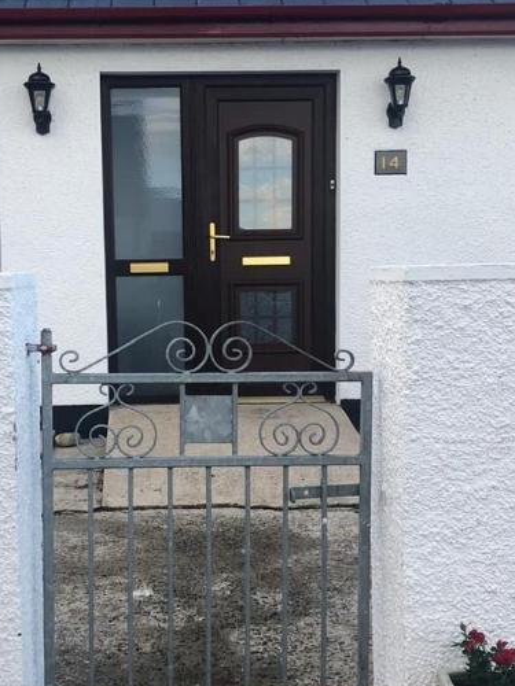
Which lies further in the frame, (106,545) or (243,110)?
(243,110)

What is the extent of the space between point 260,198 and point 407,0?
1.70 meters

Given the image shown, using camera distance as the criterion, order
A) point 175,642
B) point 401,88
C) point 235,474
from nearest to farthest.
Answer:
point 175,642
point 235,474
point 401,88

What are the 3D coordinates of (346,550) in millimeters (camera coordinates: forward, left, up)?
(4539, -426, -1000)

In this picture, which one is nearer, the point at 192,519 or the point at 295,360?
the point at 192,519

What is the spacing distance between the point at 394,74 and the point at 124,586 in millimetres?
4247

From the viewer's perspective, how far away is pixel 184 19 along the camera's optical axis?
6455 millimetres

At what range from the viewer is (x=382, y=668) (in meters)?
3.05

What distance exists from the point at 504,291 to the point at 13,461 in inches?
59.4

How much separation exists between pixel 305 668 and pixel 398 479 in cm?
96

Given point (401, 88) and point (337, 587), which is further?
point (401, 88)

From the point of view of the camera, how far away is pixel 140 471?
551 centimetres

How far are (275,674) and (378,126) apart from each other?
457 centimetres

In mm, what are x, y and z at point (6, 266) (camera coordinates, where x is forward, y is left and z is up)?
(6729, 1814, 549)

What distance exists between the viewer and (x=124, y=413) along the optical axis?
21.2ft

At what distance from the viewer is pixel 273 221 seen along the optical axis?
7.14 m

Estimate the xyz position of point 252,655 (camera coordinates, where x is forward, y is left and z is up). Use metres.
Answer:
(3.49, 0.02, -1.16)

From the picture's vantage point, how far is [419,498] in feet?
9.19

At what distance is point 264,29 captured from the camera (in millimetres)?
6534

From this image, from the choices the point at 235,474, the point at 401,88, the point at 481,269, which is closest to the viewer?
the point at 481,269

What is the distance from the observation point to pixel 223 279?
7.09m

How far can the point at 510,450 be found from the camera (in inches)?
111

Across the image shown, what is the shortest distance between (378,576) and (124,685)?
96 cm
